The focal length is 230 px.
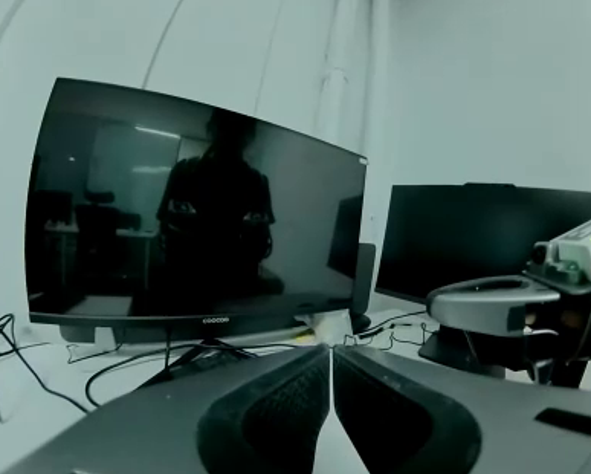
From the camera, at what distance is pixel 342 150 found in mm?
479

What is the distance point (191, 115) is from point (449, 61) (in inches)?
40.29

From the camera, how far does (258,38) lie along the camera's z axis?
58.7 centimetres

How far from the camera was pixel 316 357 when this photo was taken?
0.10 m

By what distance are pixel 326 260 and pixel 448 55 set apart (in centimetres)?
101.9

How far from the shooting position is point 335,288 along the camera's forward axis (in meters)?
0.50

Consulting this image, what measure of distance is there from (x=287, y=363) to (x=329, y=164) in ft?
1.43

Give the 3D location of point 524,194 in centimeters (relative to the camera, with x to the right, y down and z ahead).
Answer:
(51.7, -9.8, 37.3)

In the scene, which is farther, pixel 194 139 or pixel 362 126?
pixel 362 126

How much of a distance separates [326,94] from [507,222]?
2.104 feet

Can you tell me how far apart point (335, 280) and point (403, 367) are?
43.4 centimetres

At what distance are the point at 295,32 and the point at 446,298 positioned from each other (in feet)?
2.97

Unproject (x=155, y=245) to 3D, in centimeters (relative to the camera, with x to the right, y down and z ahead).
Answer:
(-21.5, 1.3, 33.1)

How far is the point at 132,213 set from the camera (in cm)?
31.1

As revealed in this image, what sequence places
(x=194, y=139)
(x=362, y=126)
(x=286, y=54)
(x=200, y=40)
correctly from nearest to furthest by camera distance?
1. (x=194, y=139)
2. (x=200, y=40)
3. (x=286, y=54)
4. (x=362, y=126)

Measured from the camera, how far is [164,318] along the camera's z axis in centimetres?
34.3

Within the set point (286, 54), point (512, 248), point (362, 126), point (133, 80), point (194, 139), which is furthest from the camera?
point (362, 126)

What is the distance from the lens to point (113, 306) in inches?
12.01

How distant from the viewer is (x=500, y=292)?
0.420ft

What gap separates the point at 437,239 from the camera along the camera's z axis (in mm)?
523

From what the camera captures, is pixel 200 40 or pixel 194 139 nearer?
pixel 194 139

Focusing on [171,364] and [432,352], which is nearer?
[171,364]

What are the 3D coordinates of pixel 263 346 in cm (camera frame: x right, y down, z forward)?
(-7.6, 24.6, 49.5)
